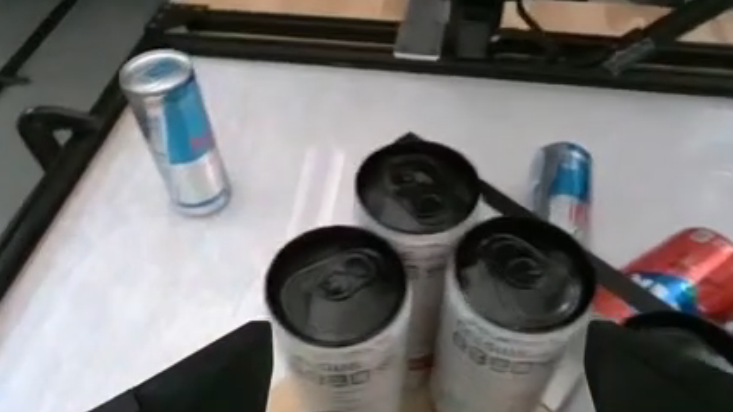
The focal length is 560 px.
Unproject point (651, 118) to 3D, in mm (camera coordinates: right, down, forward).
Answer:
(289, -89, 568)

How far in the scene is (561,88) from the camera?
0.600 m

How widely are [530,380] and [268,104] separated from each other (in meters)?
0.446

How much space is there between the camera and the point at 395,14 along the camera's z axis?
699 mm

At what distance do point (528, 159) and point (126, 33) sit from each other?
1997 millimetres

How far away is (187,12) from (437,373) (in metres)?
0.581

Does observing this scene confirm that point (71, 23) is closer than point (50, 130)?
No

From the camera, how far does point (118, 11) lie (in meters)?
2.232

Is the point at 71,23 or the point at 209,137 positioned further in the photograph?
the point at 71,23

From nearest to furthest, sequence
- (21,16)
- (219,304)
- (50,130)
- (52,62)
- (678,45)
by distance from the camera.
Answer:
(219,304), (50,130), (678,45), (52,62), (21,16)

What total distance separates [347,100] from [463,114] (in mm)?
121

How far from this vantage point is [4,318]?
42.4cm

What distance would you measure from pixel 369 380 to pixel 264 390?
12.1 cm

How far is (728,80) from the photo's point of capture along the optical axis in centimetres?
58.8

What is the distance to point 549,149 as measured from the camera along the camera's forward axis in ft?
1.558

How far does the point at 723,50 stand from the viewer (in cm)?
61.8

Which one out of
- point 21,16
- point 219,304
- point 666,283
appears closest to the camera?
point 666,283

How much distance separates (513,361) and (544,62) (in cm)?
47.3

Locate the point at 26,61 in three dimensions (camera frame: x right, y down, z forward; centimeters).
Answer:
(-121.2, -51.4, 202.7)

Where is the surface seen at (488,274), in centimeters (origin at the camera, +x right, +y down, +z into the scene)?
(4.6, 2.6, 20.9)

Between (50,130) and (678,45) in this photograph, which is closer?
(50,130)

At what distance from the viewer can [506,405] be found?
237 mm

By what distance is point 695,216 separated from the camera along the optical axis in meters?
0.482
